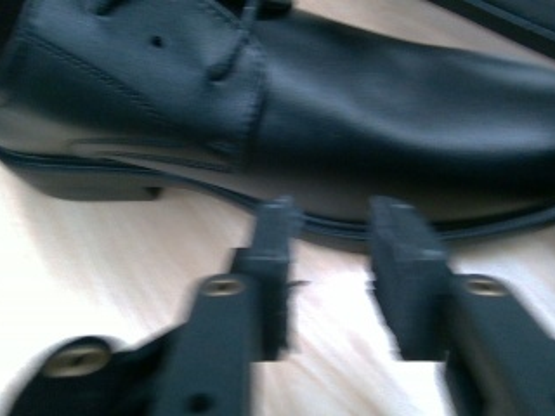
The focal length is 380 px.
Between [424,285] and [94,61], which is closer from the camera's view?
[424,285]

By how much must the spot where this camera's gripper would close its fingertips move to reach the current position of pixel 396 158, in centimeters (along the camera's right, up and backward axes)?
(2.3, 2.3, -0.9)

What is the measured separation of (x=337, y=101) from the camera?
12.4 centimetres

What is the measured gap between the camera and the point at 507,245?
5.92 inches

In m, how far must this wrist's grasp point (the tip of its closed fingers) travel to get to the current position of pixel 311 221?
0.049

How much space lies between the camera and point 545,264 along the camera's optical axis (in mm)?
144

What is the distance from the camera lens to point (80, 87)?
110 millimetres

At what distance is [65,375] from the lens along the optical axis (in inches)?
2.22

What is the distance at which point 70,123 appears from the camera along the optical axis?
12.4 cm

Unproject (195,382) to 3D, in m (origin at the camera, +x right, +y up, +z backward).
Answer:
(-0.011, -0.023, -0.050)

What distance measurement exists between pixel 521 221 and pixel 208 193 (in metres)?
0.135

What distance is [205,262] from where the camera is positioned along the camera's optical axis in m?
0.176

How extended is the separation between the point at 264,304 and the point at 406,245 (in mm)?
32

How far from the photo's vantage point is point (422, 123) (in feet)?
0.401

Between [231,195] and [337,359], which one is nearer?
[337,359]

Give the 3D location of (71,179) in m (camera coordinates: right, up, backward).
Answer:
(-0.097, 0.014, -0.185)

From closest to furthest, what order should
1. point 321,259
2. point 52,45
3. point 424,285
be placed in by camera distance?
point 424,285 < point 52,45 < point 321,259

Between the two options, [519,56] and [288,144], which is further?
[519,56]

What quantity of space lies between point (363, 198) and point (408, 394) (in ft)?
0.242

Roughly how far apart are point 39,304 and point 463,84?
21.0 centimetres

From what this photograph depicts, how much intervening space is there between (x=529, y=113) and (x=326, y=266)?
0.313ft

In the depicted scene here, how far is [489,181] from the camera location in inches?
4.72

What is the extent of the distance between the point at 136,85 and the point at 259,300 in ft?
0.244

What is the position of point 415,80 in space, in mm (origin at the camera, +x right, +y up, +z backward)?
(51, 47, -136)

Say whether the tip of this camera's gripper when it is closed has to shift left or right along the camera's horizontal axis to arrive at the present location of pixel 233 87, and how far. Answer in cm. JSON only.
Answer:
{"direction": "left", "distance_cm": 2.9}

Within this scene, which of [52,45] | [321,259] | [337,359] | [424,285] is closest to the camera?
[424,285]

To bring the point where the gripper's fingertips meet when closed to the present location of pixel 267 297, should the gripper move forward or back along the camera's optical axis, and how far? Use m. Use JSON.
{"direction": "back", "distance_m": 0.036}
